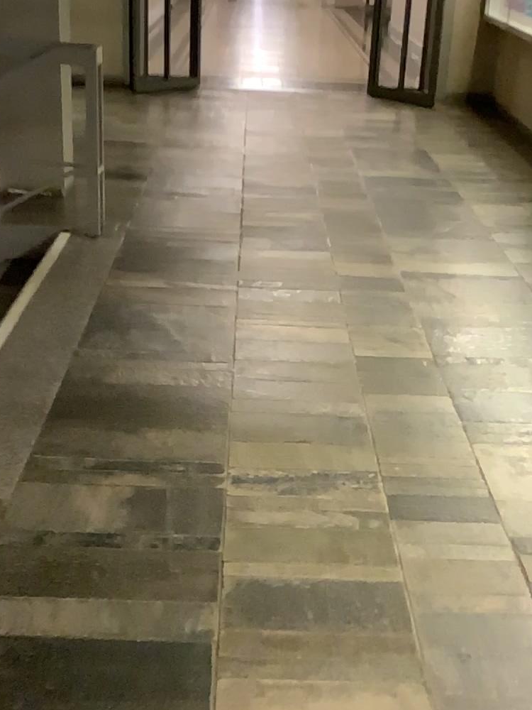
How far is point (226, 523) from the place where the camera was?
3.00 meters

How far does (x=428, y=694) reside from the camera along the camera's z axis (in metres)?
2.36

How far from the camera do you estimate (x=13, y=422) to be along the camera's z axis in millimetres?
3530

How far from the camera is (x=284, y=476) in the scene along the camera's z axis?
129 inches

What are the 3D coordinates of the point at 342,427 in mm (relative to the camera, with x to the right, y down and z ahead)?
(248, 234, 3603)

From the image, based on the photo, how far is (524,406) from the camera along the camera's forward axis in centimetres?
384

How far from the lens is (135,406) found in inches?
146

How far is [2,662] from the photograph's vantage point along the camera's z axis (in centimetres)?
241

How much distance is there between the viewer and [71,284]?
489cm

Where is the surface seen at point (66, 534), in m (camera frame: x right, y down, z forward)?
(-0.52, 0.46, 2.92)

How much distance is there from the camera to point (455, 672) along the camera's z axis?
2.43 meters
